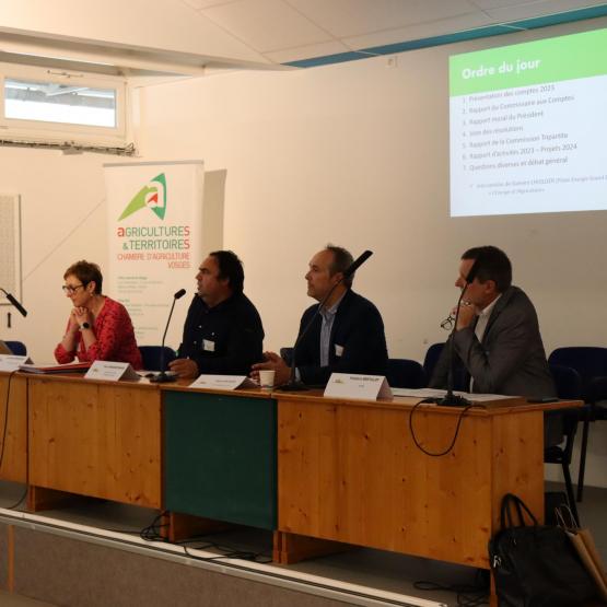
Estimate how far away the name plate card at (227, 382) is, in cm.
363.3
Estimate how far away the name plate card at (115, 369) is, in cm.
404.7
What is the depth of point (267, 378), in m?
3.60
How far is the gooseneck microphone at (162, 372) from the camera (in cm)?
395.5
